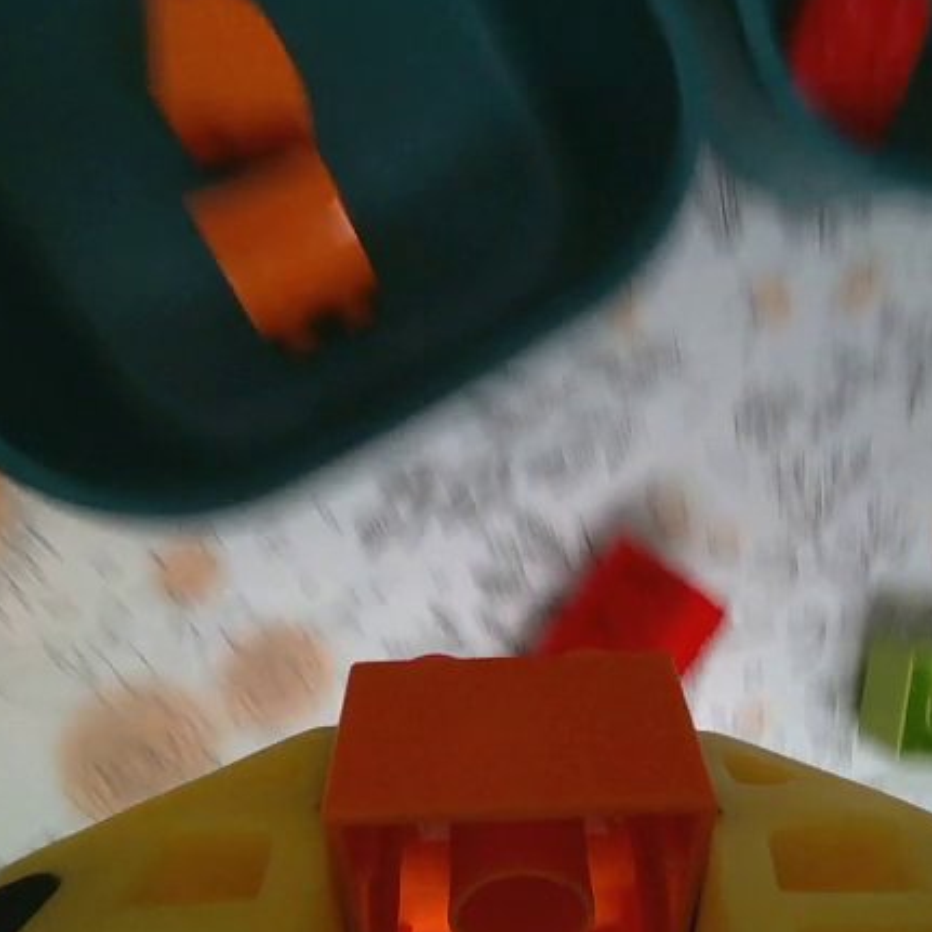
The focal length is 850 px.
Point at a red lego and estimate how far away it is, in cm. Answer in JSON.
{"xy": [634, 606], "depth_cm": 21.9}
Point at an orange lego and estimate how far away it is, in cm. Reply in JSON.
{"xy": [524, 807], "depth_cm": 6.7}
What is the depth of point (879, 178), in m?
0.177
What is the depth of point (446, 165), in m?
0.225
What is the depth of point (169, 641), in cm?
22.5
